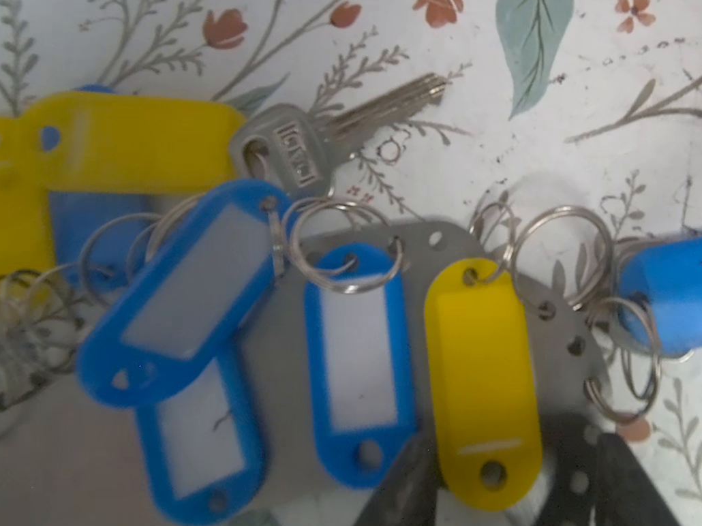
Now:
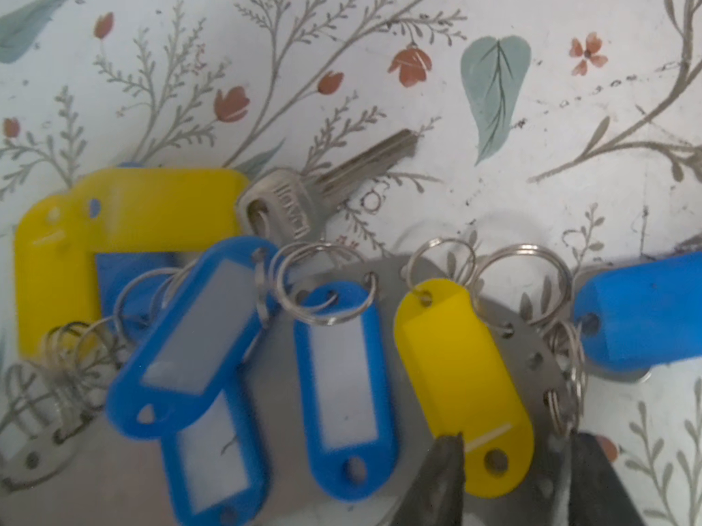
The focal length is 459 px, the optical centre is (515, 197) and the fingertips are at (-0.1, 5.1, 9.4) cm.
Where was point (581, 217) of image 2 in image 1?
[621, 183]
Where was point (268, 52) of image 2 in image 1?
out of view
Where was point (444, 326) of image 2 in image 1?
[477, 308]
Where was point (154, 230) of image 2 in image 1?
[128, 168]
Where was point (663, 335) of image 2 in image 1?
out of view
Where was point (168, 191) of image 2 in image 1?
[146, 124]
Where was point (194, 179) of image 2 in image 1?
[179, 112]
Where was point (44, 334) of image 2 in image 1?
out of view
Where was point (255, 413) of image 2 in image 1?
[253, 385]
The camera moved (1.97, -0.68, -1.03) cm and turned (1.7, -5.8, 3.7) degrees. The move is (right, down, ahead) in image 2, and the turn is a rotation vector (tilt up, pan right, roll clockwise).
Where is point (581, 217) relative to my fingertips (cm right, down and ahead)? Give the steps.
In image 1: (621, 183)
Lens distortion: small
Corrected for the turn = (621, 183) rotated by (-1.7, 5.8, -3.7) degrees = (670, 188)
Shift in x = 670 - 581 = 89 px
Pixels from centre = 670 - 515 = 155 px
Depth = (focal length * move right - pixels from centre * move ahead) / shift = (459 * 1.97 - 155 * (-1.03)) / 89 = (904.23 - (-159.65)) / 89 = 1063.88 / 89 = 12.0 cm
Right of the camera = (x - centre x) * depth / focal length = (581 - 515) * 12.0 / 459 = 1.7 cm
Down from the camera = (y - centre y) * depth / focal length = (217 - 197) * 12.0 / 459 = 0.5 cm
From the fingertips = (right, down, depth) - fingertips = (1.7, 0.5, 12.0) - (-0.1, 5.1, 9.4) = (1.8, -4.6, 2.6) cm
Between the fingers? no
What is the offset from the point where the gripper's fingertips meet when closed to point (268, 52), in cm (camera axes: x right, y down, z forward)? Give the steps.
In image 1: out of view, so can't triangulate
Estimated depth: about 13.8 cm
Right of the camera: about -7.4 cm
Down from the camera: about -4.1 cm
From the fingertips = (right, down, depth) - fingertips = (-7.4, -4.1, 13.8) - (-0.1, 5.1, 9.4) = (-7.3, -9.2, 4.4) cm
Between the fingers? no
